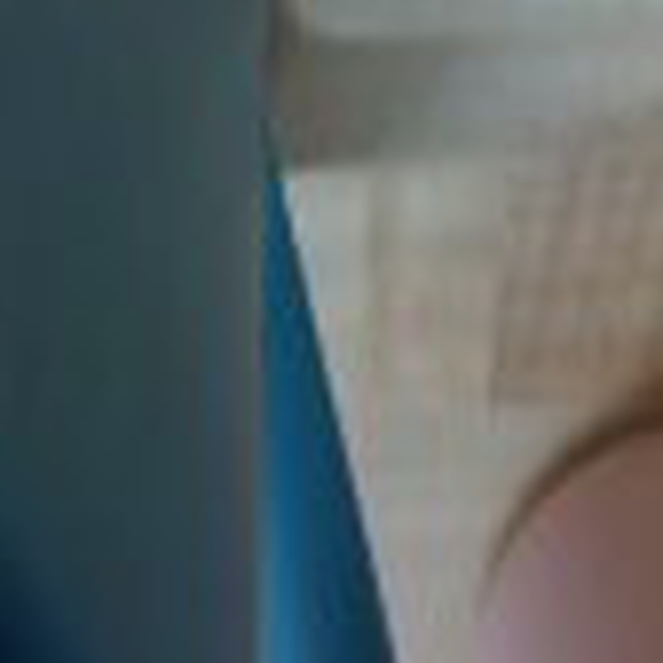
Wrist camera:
please estimate depth for the pink cup near <659, 635> -> 14.0 cm
Give an estimate of the distance between the surface at <564, 406> and the pink cup near <659, 635>. -> 2.9 cm
Between the surface at <516, 548> and the surface at <359, 382>, how far is it? -> 3.5 cm
From where this photo was taken, how far away is the surface at <359, 382>? -> 14.9 cm
The surface at <643, 367> and the surface at <461, 461>: distance? -> 3.0 cm
What's the straight distance from the surface at <390, 509> over to the surface at <477, 588>? -> 2.2 cm
